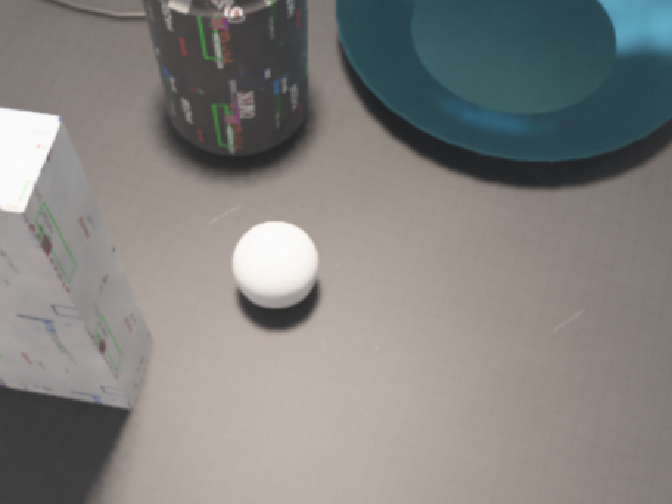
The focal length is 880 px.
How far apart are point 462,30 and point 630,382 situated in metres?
0.238

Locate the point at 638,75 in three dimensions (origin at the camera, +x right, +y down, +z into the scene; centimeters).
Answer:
(17.9, -10.4, 51.7)

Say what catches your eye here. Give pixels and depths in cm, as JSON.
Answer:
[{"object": "ball", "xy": [276, 264], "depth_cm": 41.6}, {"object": "plate", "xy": [522, 27], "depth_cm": 54.2}, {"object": "jar", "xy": [227, 21], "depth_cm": 39.9}, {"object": "box", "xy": [2, 251], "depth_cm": 29.2}]

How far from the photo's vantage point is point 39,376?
0.403m

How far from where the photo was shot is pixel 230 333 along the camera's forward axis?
1.451 ft

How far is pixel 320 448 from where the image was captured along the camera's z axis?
1.359 feet

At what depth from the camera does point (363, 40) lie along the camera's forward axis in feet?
1.692

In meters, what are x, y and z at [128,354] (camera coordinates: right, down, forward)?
(-0.094, 0.047, 0.401)

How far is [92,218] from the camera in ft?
1.068

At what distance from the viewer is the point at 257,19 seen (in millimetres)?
403

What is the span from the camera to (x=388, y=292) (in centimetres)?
45.5

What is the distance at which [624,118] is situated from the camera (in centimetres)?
49.4

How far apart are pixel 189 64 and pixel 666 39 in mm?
289

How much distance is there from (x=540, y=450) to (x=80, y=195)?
24.3cm
